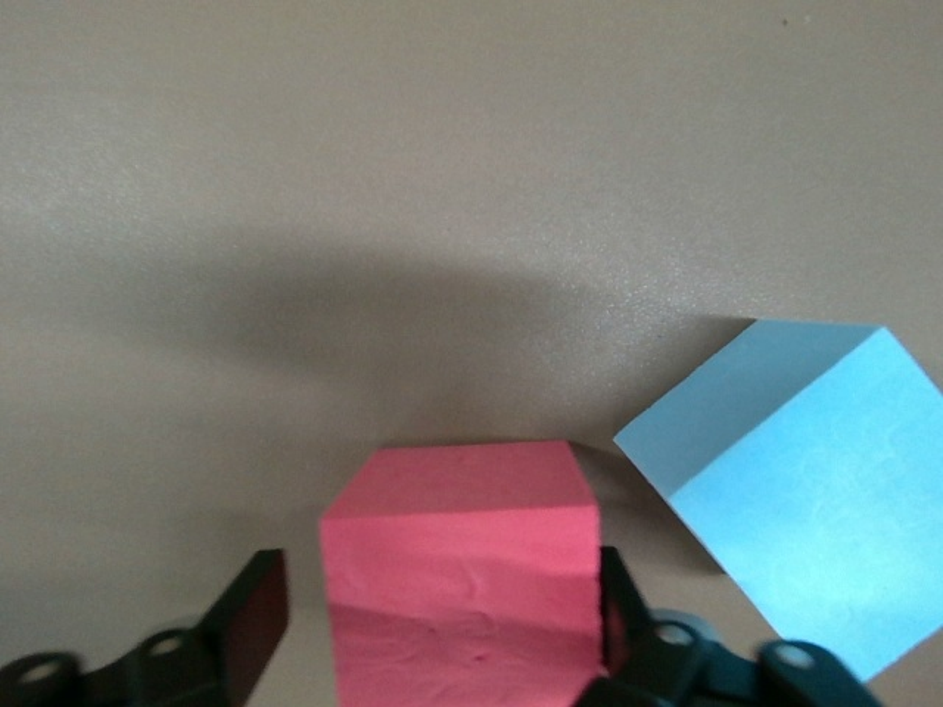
Is the separation between the red cube at (463, 560) and the tool tip below 30 mm? Answer yes or no. no
